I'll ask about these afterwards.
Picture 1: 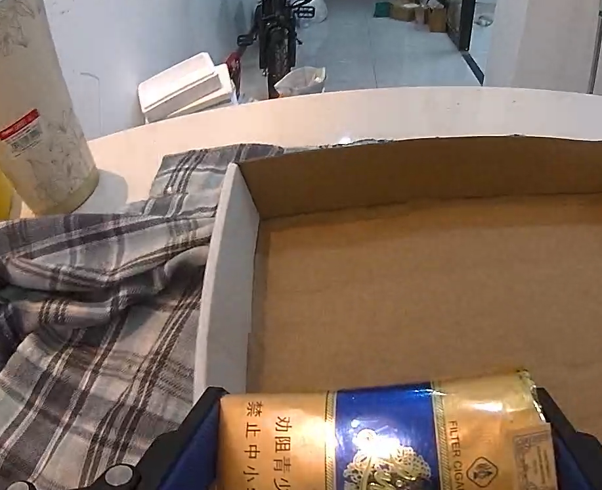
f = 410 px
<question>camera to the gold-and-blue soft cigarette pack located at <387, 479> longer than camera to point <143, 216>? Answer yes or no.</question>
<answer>No</answer>
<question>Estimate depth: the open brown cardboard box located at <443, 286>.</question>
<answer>Around 17.5 cm</answer>
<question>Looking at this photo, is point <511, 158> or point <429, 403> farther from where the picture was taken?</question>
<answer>Point <511, 158></answer>
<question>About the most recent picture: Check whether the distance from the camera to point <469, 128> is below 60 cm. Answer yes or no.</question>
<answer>Yes</answer>
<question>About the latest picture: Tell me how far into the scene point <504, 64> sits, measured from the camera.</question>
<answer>Around 127.3 cm</answer>
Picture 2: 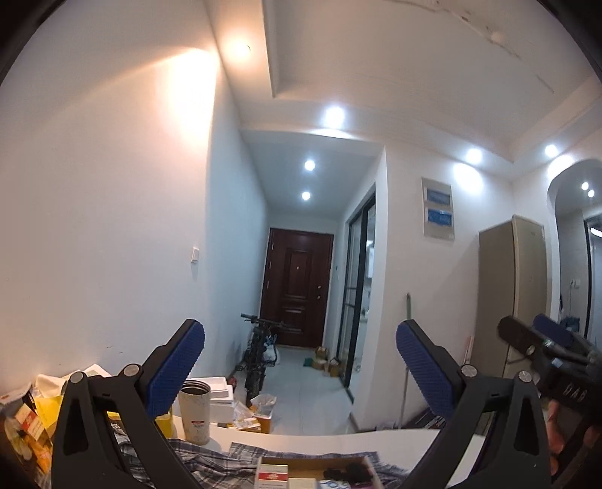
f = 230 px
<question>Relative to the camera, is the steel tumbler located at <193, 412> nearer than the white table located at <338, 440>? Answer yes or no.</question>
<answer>Yes</answer>
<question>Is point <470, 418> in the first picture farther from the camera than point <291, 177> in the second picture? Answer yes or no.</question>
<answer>No</answer>
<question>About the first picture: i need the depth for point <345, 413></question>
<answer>Around 9.2 cm</answer>
